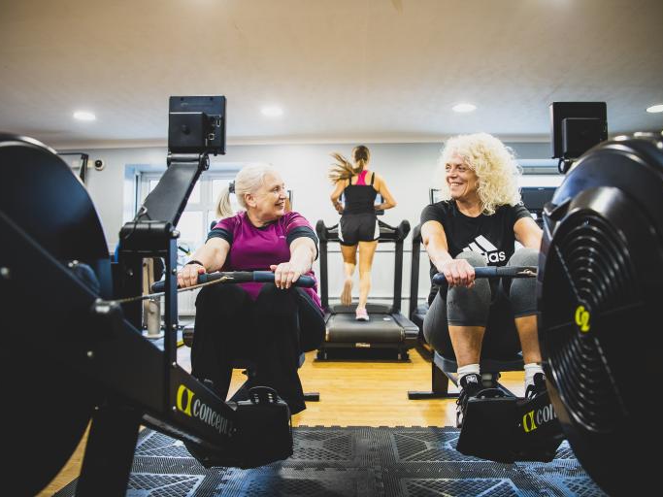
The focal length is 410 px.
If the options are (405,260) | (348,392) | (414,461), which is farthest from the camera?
(405,260)

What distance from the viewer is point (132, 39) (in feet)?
12.1

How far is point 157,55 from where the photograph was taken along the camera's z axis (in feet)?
13.1

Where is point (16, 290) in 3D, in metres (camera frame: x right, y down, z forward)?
(-0.47, 0.06, 0.63)

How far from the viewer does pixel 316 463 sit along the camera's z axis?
1.75 meters

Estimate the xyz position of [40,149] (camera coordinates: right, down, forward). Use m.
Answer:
(-0.60, -0.21, 0.86)

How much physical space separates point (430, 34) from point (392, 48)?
0.39 meters

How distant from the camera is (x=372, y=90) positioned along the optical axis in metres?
4.83

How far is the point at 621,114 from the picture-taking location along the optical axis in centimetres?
548

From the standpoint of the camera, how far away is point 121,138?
21.9 feet

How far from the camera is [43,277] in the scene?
2.19 ft

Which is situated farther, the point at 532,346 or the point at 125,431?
the point at 532,346

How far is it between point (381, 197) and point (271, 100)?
5.94 ft

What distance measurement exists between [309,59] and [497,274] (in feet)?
11.3

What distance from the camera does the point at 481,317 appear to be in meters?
1.60

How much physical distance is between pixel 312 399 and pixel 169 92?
155 inches

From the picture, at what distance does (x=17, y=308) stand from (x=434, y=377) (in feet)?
8.34

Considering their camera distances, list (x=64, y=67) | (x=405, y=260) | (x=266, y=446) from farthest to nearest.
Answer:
1. (x=405, y=260)
2. (x=64, y=67)
3. (x=266, y=446)

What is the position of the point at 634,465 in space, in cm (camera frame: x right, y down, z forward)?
(55, 39, 74)

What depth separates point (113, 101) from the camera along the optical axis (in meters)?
5.10

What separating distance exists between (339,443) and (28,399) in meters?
1.47

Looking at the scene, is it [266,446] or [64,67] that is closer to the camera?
[266,446]

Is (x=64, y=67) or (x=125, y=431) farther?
(x=64, y=67)
